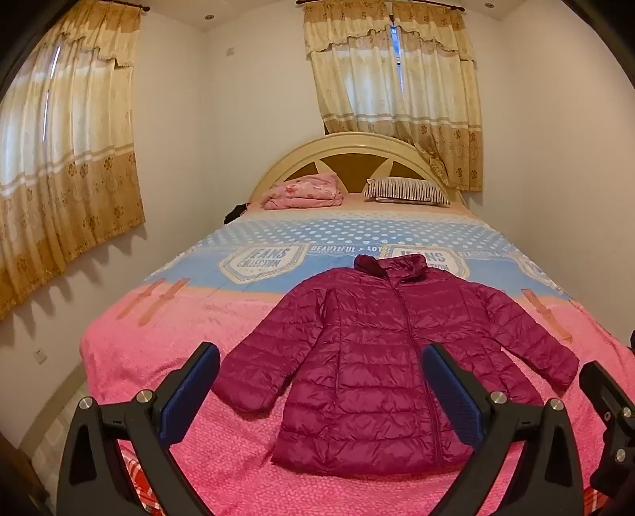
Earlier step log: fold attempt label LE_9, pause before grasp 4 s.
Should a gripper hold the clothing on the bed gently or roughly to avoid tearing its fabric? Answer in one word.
Gently
Depth estimate for the magenta quilted puffer jacket at (381, 349), please. Tell me briefly.
Approximately 41.6 cm.
What's the depth to the striped pillow at (405, 190)? Tell me briefly.
Maybe 160.6 cm.
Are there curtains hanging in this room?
Yes, there are curtains hanging in the room.
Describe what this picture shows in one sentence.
A magenta puffer jacket lies spread out on a bed with a pink and blue cover in a bedroom with patterned curtains, with black gripper jaws in the foreground.
More than 30 cm between the camera and point (522, 309)?
Yes
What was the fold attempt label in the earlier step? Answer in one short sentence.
The fold attempt label was LE_9.
